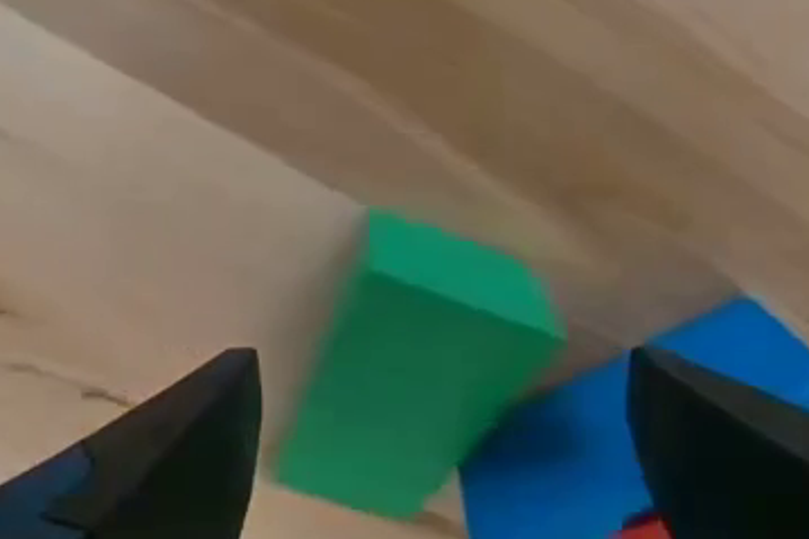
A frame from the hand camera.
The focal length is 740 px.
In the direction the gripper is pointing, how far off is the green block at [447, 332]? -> 0.010 m.
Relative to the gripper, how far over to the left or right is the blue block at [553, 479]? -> Right by 0.017 m.
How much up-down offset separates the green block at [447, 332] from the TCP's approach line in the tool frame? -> Up by 0.003 m.
